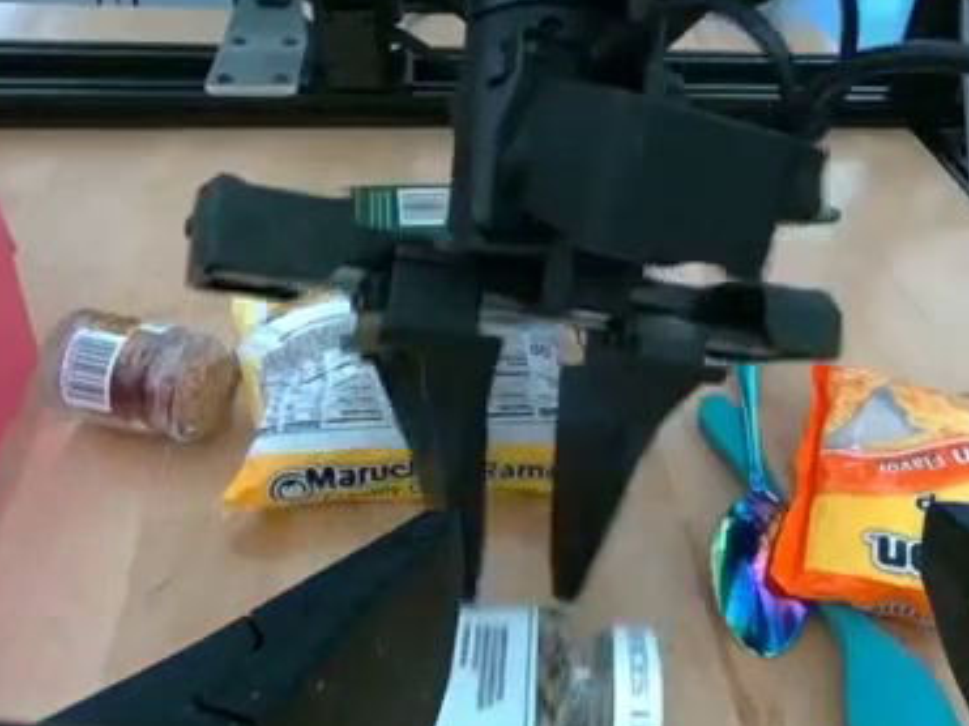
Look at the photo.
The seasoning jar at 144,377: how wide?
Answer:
Around 1.5 in
